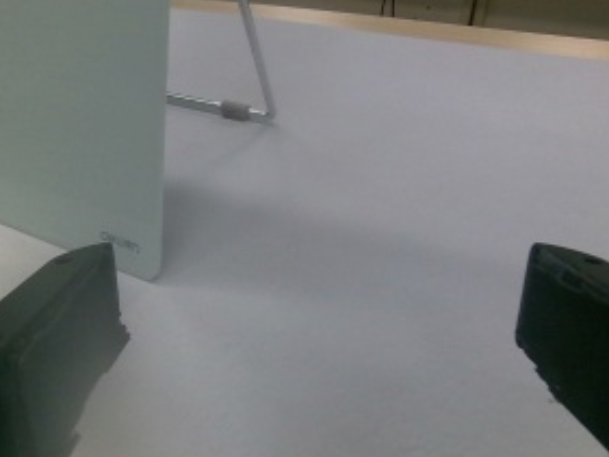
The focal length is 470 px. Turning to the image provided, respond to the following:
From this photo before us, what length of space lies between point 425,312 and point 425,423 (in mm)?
46

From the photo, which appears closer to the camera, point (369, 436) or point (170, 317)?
point (369, 436)

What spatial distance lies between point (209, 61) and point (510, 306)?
0.31 meters

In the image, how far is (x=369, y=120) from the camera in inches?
12.23

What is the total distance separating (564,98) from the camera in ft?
1.11

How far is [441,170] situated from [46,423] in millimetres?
239

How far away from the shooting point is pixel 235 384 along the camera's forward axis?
162mm

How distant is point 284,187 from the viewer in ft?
0.82

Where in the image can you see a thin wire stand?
(258, 63)

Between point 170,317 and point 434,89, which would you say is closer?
point 170,317

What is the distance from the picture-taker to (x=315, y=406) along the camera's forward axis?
15.6cm

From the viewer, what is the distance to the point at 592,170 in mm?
269

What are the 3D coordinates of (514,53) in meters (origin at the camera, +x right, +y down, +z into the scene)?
(0.173, -0.145, 0.401)

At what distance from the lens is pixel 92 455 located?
0.14m

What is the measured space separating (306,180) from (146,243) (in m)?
0.10

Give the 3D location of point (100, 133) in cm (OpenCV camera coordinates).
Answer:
(-8.2, -3.8, 18.4)

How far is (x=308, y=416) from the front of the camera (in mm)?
153
